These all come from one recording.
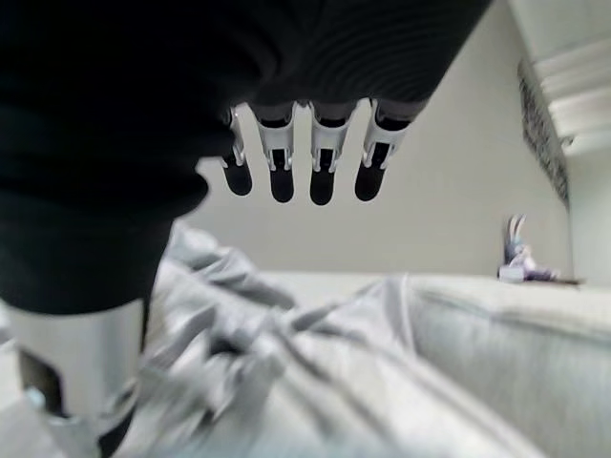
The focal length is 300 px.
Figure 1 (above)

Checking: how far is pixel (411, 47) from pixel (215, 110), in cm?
4.4
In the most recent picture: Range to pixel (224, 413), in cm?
16.2
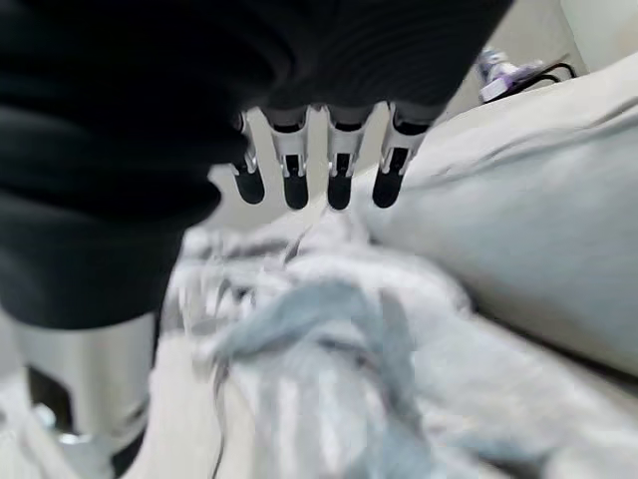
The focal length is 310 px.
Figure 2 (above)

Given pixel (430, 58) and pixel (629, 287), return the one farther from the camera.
pixel (629, 287)
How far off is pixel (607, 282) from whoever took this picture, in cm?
14.6
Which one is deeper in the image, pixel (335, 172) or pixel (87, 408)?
pixel (335, 172)
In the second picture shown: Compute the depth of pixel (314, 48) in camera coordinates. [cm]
5.8
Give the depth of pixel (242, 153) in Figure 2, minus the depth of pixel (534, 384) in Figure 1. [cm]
-14.4
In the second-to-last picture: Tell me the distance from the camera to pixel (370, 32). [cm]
5.9
